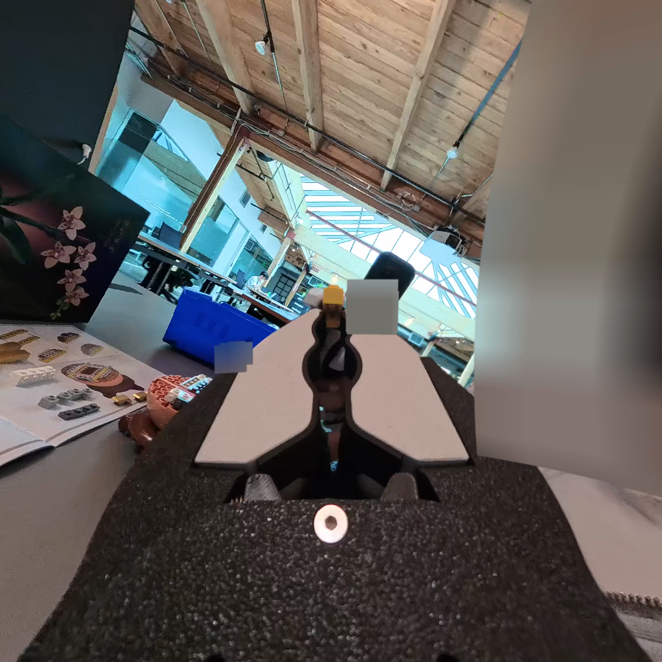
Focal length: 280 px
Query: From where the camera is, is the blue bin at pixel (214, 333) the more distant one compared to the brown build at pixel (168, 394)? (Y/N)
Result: Y
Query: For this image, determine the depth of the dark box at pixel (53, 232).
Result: approx. 30.8 centimetres
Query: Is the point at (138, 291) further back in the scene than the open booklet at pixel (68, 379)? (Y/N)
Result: Y
